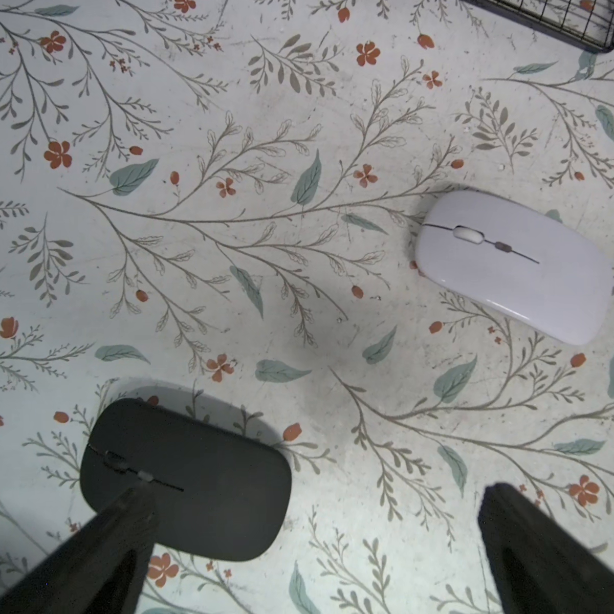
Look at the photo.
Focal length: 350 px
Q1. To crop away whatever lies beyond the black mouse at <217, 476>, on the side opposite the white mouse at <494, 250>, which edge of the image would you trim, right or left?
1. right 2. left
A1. 2

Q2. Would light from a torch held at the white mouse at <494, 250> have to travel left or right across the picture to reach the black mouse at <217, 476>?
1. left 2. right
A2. 1

